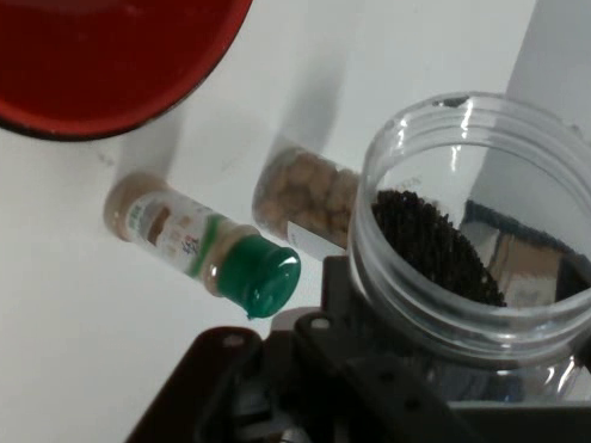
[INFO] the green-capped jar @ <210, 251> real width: 3.3 centimeters.
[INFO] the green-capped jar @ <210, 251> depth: 33.9 centimeters.
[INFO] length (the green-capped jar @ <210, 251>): 10.7 centimeters.
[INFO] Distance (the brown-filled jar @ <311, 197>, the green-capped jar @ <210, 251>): 13.1 centimeters.
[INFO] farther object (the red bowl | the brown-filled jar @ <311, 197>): The brown-filled jar.
